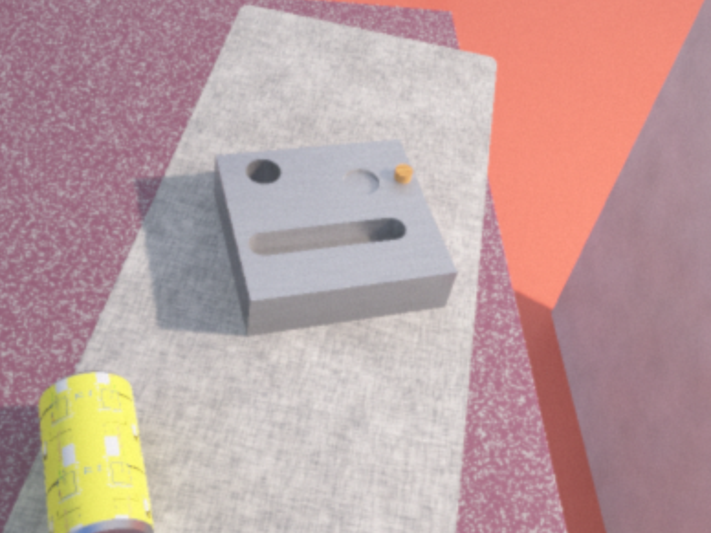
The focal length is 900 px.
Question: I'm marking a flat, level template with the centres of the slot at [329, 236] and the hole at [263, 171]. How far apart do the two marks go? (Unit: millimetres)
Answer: 96 millimetres.

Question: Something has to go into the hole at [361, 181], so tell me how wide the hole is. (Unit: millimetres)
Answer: 34 millimetres.

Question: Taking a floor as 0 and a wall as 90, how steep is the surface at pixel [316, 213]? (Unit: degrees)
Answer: 0°.

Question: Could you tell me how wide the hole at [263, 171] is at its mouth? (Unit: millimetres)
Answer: 33 millimetres.

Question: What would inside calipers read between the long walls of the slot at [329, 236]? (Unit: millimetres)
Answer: 27 millimetres.

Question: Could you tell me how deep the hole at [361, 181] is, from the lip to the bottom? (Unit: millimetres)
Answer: 5 millimetres.

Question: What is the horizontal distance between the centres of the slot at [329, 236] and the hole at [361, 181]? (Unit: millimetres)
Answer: 77 millimetres.

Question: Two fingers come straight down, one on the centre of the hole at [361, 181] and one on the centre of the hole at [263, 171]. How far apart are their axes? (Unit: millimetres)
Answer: 92 millimetres.

